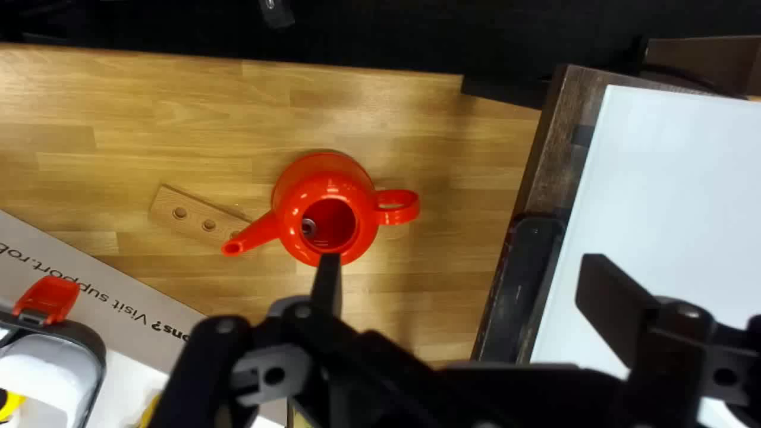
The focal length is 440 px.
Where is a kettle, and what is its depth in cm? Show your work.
Location: (326, 216)
Endpoints: (316, 265), (330, 152)
Apparent size = √((330 − 316)² + (265 − 152)²) = 114 px
Actual size ≈ 11.4 cm
Distance = focal length × actual size ÷ apparent size = 440 × 11.4 ÷ 114 = 44.0 cm
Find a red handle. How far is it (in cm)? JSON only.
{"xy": [397, 214], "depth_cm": 39.8}
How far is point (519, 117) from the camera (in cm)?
48.3
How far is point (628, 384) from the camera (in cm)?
8.1
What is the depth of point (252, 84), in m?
0.42
